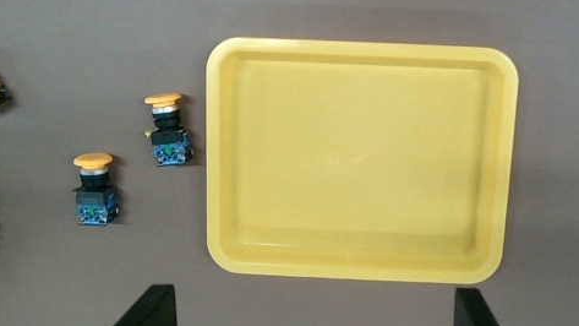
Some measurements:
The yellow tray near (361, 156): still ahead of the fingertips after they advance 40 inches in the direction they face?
No

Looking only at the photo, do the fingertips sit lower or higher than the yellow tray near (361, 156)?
Lower

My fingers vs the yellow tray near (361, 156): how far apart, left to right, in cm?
Right: 2.6 centimetres

